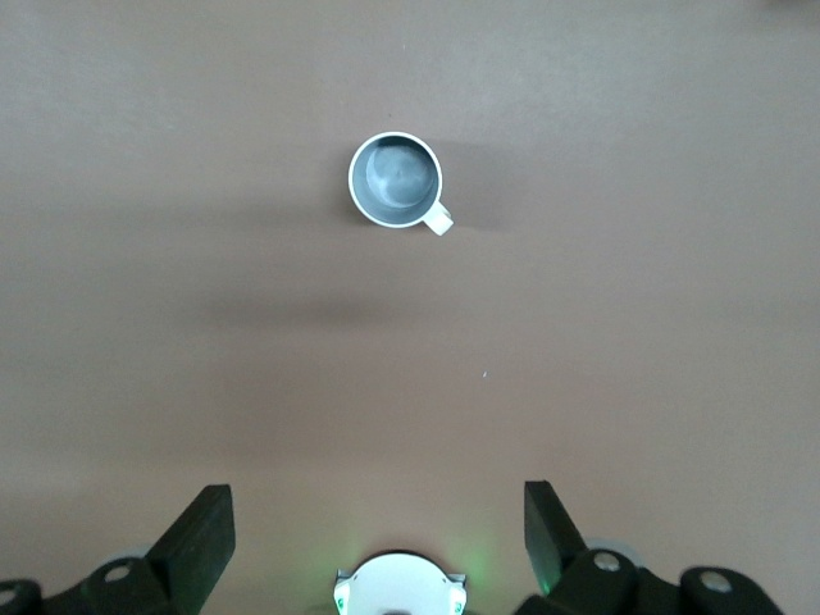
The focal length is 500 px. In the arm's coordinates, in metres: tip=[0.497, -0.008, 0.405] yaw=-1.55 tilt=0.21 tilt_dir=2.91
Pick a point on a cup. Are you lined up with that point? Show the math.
Cup: pixel (393, 178)
Spot straight below the gripper: (418, 247)
Gap right in the image ≈ -0.025 m
Gap up in the image ≈ 0.075 m
Image right, in the arm's axes = (cos(yaw), sin(yaw)) = (cos(-1.55), sin(-1.55)) = (0.021, -1.000)
Image up, in the arm's axes = (-sin(yaw), cos(yaw)) = (1.000, 0.021)
Move = gap right × image right + gap up × image up = -0.025 × (0.021, -1.000) + 0.075 × (1.000, 0.021) = (0.074, 0.027) m
Goal = tip + move = (0.497, -0.008) + (0.074, 0.027) = (0.571, 0.019) m
Length of the move = √(0.074² + 0.027²) = 0.079 m
Lined up (within 0.02 m)? 0.079 ≥ 0.02, so no
